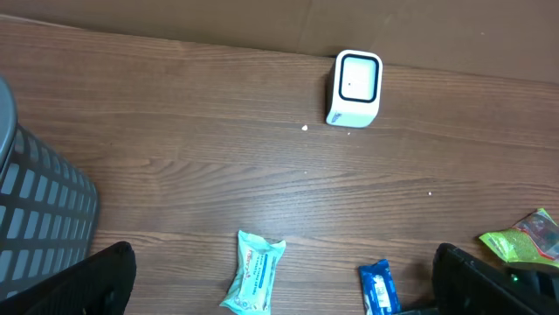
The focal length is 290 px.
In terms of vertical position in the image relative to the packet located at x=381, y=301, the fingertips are further up.
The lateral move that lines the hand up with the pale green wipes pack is 4.8cm left.
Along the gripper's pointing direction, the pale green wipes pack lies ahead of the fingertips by 21.1cm.
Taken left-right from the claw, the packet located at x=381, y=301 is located 16.4cm right.
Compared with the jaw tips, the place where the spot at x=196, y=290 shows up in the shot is lower.
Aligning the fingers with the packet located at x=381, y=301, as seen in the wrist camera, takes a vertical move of 33.7cm down.
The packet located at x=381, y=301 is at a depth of 45.7cm.
